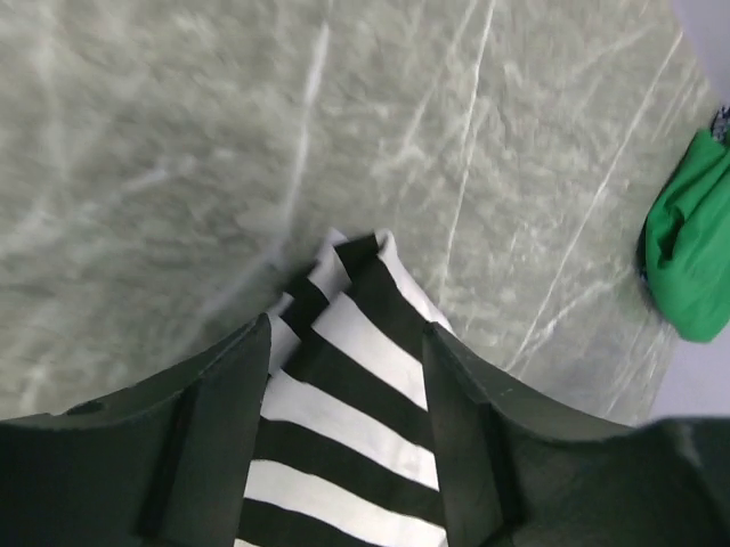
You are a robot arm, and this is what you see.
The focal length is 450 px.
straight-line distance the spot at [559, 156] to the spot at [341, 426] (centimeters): 23.4
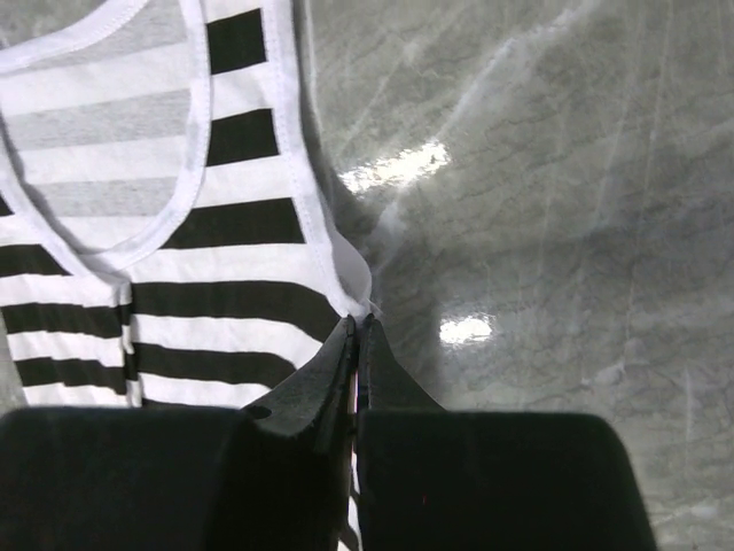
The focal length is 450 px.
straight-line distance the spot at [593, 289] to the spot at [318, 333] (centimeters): 11.9
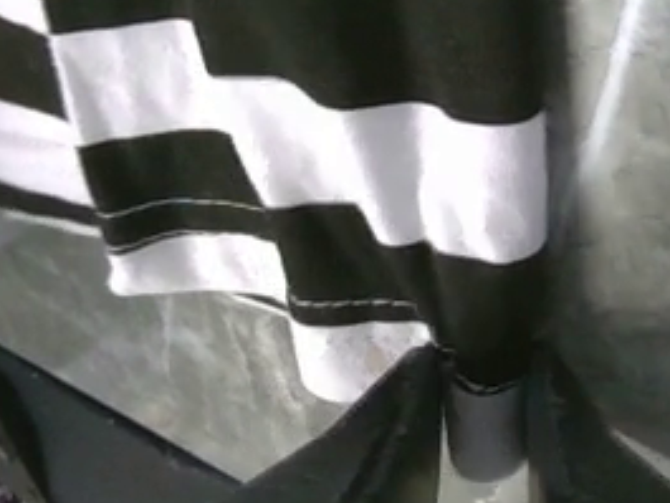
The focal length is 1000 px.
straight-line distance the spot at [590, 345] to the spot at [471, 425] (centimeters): 2.2
